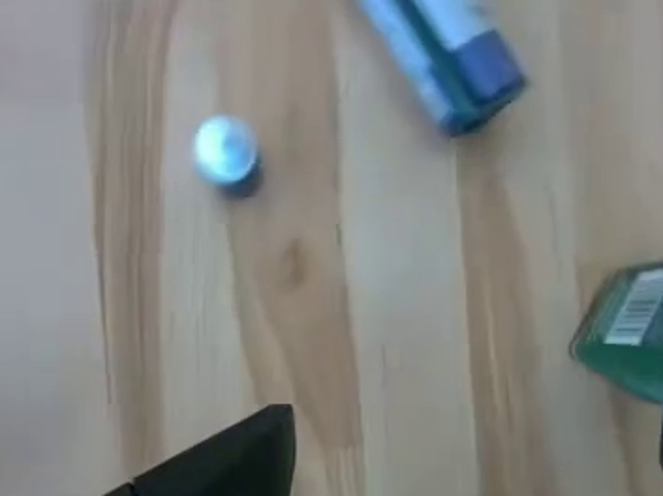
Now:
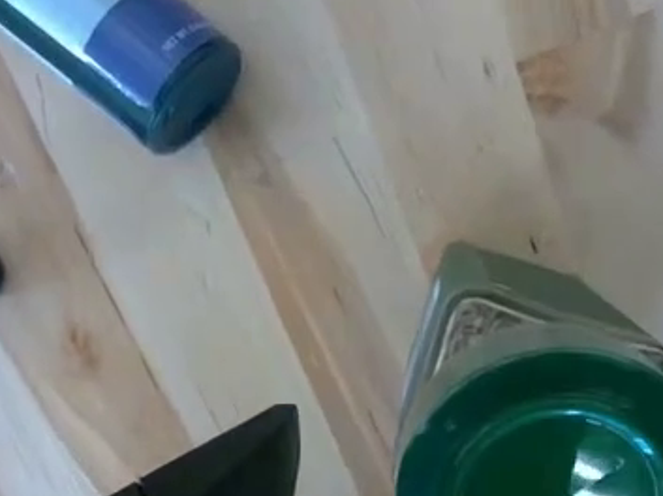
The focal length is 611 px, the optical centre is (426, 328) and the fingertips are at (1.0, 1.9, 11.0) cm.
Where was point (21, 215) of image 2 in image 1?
[293, 144]
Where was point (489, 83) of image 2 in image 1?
[649, 175]
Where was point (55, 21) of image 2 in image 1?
[447, 23]
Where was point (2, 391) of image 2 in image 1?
[209, 278]
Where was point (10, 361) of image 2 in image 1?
[229, 255]
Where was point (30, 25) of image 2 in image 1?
[428, 19]
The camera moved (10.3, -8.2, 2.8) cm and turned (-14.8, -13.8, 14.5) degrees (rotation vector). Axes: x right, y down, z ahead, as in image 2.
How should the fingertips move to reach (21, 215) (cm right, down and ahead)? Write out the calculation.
In image 1: (293, 144)
Lens distortion: small
Corrected for the turn = (293, 144) rotated by (14.8, 13.8, -14.5) degrees = (369, -11)
Shift in x = 369 − 21 = 348 px
Pixels from centre = 369 − 426 = -57 px
Depth = (focal length × move right − pixels from centre × move ahead) ÷ shift = (611 × 10.3 − (-57) × 2.8) ÷ 348 = (6293.3 − (-159.6)) ÷ 348 = 6452.9 ÷ 348 = 18.5 cm
Right of the camera ≈ -12.4 cm
Down from the camera ≈ -3.5 cm
From the fingertips = (right, down, depth) − fingertips = (-12.4, -3.5, 18.5) − (1.0, 1.9, 11.0) = (-13.4, -5.4, 7.5) cm
Is that point where the fingertips would close? no
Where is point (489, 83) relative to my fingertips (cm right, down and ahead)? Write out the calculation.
In image 1: (649, 175)
Lens distortion: small
Corrected for the turn = (649, 175) rotated by (14.8, 13.8, -14.5) degrees = (795, -133)
Shift in x = 795 − 489 = 306 px
Pixels from centre = 795 − 426 = 369 px
Depth = (focal length × move right − pixels from centre × move ahead) ÷ shift = (611 × 10.3 − 369 × 2.8) ÷ 306 = (6293.3 − 1033.2) ÷ 306 = 5260.1 ÷ 306 = 17.2 cm
Right of the camera = (x − centre x) × depth ÷ focal length = (489 − 426) × 17.2 ÷ 611 = 1.8 cm
Down from the camera = (y − centre y) × depth ÷ focal length = (83 − 328) × 17.2 ÷ 611 = -6.9 cm
From the fingertips = (right, down, depth) − fingertips = (1.8, -6.9, 17.2) − (1.0, 1.9, 11.0) = (0.8, -8.8, 6.2) cm
Is that point where the fingertips would close? no
